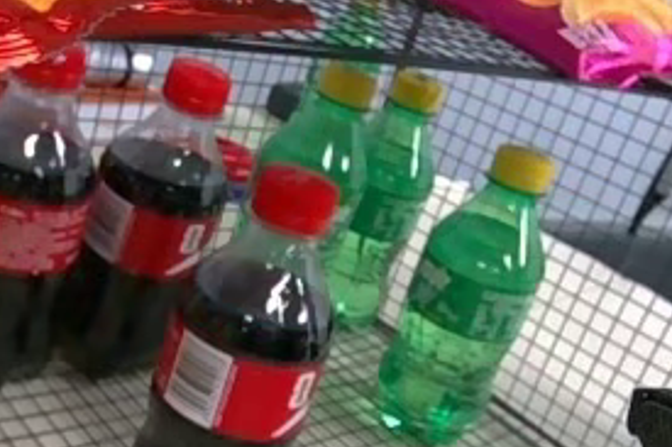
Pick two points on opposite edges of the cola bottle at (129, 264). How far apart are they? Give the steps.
True size: about 15.2 cm
Edge pixels: (87, 372), (208, 68)
Size in pixels = sqrt((208 - 87)^2 + (372 - 68)^2) = 327 px
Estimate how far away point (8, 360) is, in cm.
40.9
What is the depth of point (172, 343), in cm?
34.3
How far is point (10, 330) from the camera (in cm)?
40.0
